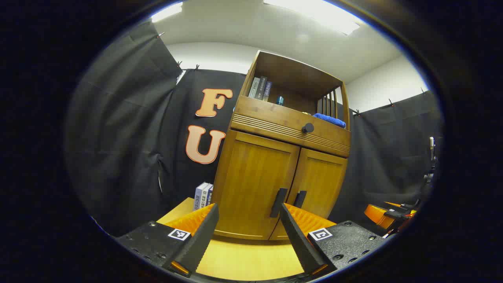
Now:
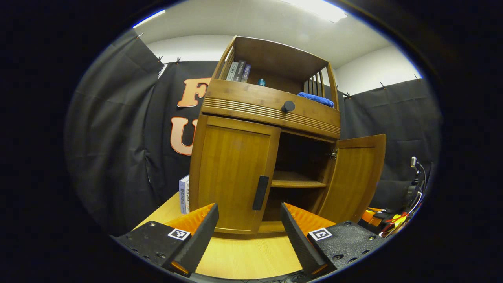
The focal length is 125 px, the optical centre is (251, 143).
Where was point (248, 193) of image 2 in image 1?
[267, 203]
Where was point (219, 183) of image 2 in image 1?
[241, 193]
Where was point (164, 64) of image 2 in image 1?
[182, 70]
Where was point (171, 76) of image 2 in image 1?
[189, 84]
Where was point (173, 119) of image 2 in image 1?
[190, 127]
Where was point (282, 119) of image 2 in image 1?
[301, 139]
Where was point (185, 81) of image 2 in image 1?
[204, 91]
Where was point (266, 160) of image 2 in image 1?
[285, 175]
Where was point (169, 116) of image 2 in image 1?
[187, 124]
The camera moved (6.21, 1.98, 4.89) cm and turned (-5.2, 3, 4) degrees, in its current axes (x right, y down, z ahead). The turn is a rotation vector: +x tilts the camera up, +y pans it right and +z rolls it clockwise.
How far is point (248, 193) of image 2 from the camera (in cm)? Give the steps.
Match in image 1: (267, 203)
Lens distortion: too large to triangulate
Estimated depth ≈ 40.7 cm
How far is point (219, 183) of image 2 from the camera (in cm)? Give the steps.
Match in image 1: (241, 193)
Lens distortion: too large to triangulate
Estimated depth ≈ 39.2 cm
